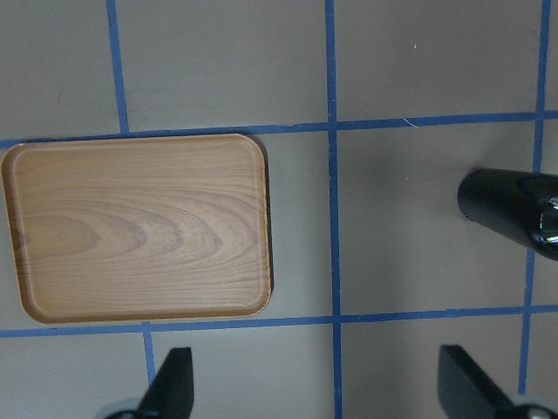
<question>The distance from the gripper fingertips to the tray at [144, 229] is what?</question>
<answer>37.9 centimetres</answer>
